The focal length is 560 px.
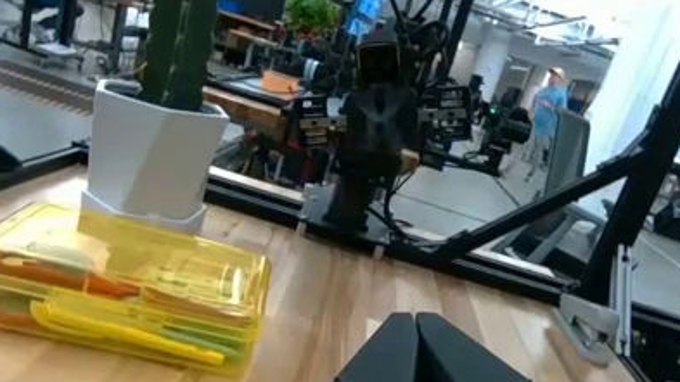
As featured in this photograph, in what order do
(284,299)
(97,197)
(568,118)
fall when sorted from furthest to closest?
(568,118)
(97,197)
(284,299)

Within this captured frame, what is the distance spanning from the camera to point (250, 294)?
1.409 feet

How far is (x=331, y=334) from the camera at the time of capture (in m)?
0.508

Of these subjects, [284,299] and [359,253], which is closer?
[284,299]

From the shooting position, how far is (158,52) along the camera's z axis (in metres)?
0.592

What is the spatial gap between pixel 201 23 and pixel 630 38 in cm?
512.1

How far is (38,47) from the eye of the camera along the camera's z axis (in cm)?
538.3

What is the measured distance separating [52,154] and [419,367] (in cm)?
74.4

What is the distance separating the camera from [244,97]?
1.901 metres

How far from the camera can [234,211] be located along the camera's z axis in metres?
0.758

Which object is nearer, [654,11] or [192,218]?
[192,218]

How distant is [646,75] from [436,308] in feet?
16.340

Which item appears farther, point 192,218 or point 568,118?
point 568,118

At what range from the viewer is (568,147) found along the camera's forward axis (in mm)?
2414

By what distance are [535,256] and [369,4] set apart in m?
1.744

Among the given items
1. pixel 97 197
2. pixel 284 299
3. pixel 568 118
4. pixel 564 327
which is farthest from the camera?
pixel 568 118

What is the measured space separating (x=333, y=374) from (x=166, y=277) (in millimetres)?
151

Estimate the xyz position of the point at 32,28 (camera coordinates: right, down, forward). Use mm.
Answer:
(-2870, -1506, 5539)

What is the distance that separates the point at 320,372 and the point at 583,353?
349mm

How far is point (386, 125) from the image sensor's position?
604mm

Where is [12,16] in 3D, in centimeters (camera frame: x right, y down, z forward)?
(-302.7, -160.8, 551.8)

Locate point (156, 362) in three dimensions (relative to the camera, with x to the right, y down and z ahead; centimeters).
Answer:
(-13.1, 12.3, 39.9)

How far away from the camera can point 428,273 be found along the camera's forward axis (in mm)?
739
